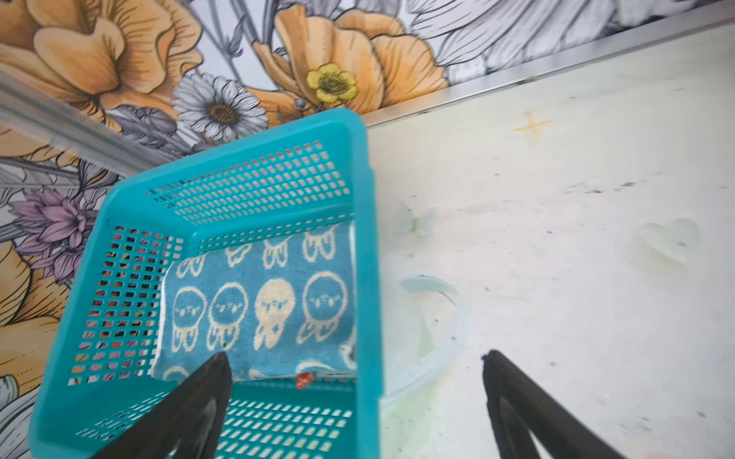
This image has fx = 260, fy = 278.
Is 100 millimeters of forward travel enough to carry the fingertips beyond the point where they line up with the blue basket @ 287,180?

No

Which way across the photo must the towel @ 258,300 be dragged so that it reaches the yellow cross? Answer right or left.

right

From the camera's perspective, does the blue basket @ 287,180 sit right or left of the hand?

left

